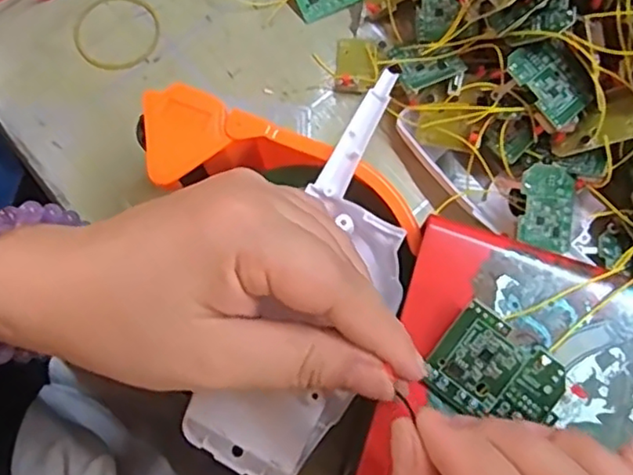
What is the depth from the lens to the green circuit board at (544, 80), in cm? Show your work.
Edges: (515, 48), (576, 122)
True span across the line of sight ≈ 4.7 cm
Span in the image = √((576 − 515)² + (122 − 48)²) = 96 px
Focal length ≈ 620 px
Distance from the camera = focal length × true span ÷ span in the image = 620 × 4.7 ÷ 96 = 30.4 cm
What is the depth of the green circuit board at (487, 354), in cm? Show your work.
Edges: (437, 344), (547, 423)
True span across the line of sight ≈ 4.7 cm
Span in the image = √((547 − 437)² + (423 − 344)²) = 135 px
Distance from the camera = focal length × true span ÷ span in the image = 620 × 4.7 ÷ 135 = 21.6 cm
